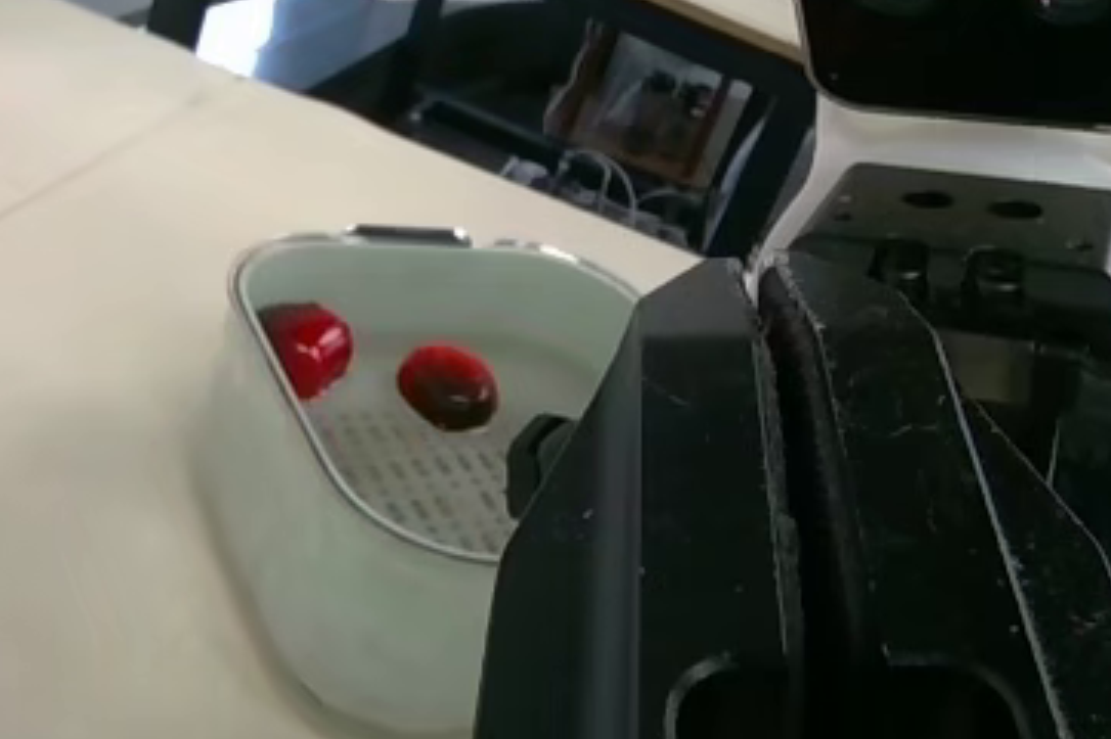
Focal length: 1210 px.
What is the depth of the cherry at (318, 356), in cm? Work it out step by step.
Physical size ≈ 2.7 cm
Edge pixels: (294, 305), (333, 386)
Size in the image = √((333 - 294)² + (386 - 305)²) = 90 px
Distance from the camera = focal length · physical size / size in the image = 1210 · 2.7 / 90 = 36.3 cm
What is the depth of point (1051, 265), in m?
0.131
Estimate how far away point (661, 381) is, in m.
0.070
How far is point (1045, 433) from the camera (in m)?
0.125
